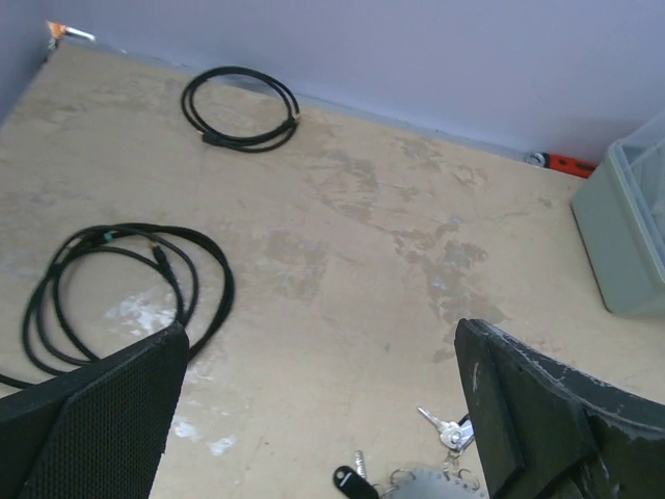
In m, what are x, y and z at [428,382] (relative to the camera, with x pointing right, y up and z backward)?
(0.104, -0.143, -0.476)

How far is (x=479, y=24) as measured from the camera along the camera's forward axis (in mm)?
546

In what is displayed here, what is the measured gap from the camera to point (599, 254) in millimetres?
576

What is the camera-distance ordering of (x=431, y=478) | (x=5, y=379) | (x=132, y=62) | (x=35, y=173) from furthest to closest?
(x=132, y=62), (x=35, y=173), (x=431, y=478), (x=5, y=379)

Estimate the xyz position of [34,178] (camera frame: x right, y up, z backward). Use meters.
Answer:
(-0.328, 0.078, -0.504)

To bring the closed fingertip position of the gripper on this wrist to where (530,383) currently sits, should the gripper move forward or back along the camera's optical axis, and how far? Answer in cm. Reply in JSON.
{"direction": "back", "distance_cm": 5.8}

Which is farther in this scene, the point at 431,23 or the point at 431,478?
the point at 431,23

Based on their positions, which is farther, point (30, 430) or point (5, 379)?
point (5, 379)

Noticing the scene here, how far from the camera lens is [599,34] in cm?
53.4

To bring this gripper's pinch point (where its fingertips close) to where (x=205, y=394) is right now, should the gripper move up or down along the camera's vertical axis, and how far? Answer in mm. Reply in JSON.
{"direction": "down", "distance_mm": 112}

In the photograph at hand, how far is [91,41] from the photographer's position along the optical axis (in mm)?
630

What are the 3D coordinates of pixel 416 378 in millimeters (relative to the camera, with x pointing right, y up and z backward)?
(90, -139, -475)

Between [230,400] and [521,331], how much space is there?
344mm

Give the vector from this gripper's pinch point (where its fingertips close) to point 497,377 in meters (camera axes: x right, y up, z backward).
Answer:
(0.042, -0.006, 0.039)

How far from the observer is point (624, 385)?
20.47 inches

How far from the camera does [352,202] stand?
0.57m

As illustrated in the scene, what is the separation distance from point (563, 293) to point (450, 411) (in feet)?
0.77

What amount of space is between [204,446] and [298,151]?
1.212 feet

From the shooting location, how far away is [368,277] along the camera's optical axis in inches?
20.62

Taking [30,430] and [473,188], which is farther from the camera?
[473,188]

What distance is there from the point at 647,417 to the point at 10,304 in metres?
0.51

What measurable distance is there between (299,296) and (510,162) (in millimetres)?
397

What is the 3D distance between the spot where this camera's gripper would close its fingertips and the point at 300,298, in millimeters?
348

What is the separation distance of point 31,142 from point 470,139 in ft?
1.92

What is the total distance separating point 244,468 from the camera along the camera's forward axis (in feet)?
1.33

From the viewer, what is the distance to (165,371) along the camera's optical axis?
0.397 ft

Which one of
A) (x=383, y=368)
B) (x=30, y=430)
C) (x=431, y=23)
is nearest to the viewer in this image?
(x=30, y=430)
